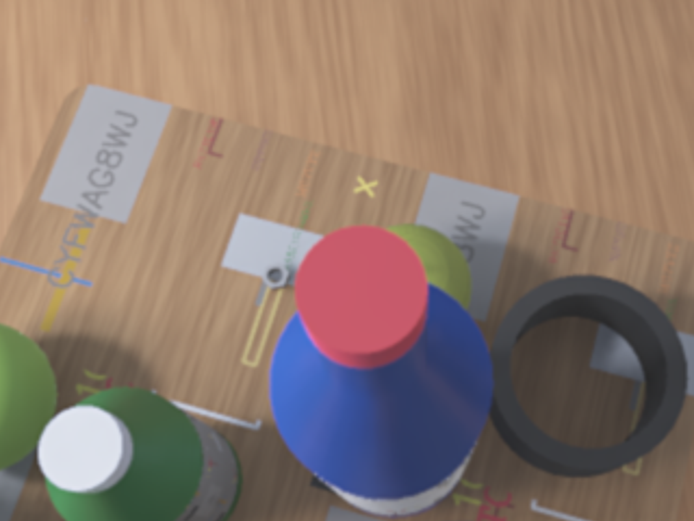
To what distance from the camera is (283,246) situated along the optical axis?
54.2cm

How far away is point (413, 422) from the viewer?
0.941 feet

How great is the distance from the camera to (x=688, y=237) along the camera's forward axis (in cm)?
52.7

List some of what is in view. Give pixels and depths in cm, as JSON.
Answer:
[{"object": "bottle", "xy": [380, 389], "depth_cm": 25.8}]

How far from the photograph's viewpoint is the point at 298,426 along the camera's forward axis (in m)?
0.310

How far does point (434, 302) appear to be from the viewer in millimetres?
308

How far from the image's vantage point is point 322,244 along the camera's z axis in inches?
8.74
